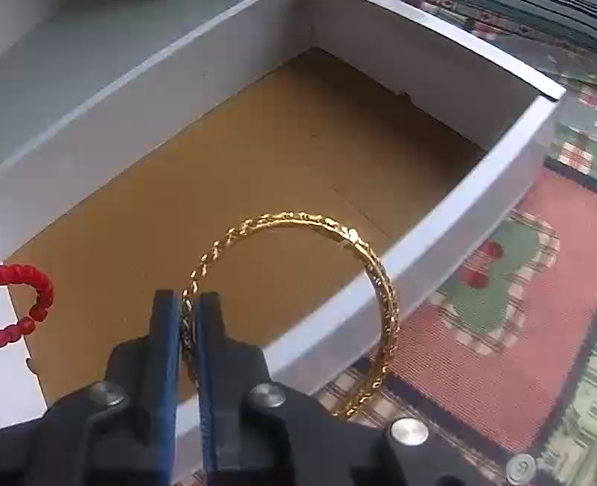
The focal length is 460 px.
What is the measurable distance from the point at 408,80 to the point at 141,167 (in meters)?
0.290

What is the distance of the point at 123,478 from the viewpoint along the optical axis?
66mm

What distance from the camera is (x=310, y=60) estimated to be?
1.640 ft

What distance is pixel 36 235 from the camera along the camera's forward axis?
0.432 meters

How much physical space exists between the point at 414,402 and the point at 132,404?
268 millimetres

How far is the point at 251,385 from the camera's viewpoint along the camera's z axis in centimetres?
9.0

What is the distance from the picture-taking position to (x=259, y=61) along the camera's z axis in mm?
479

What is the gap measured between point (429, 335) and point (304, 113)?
25.7 centimetres

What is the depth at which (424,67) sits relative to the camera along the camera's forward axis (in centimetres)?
38.9

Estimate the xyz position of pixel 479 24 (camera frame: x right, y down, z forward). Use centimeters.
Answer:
(23.7, -25.0, 48.5)

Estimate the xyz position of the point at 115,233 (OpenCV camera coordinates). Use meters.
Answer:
(-0.177, -0.007, 0.420)

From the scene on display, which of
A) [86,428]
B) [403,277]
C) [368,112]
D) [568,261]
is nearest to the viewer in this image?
[86,428]

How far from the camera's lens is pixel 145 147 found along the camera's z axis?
45.7 centimetres

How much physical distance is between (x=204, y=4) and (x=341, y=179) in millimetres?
439

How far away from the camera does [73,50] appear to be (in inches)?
26.24

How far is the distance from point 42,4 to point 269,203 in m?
0.757

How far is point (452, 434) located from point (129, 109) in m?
0.402

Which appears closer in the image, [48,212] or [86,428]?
[86,428]

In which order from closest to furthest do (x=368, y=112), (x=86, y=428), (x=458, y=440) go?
(x=86, y=428)
(x=458, y=440)
(x=368, y=112)

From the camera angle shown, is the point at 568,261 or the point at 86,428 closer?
the point at 86,428

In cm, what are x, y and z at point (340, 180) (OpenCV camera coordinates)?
(3.9, -5.6, 41.3)

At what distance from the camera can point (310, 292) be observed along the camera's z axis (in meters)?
0.363

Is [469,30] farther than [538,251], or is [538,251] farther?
[469,30]
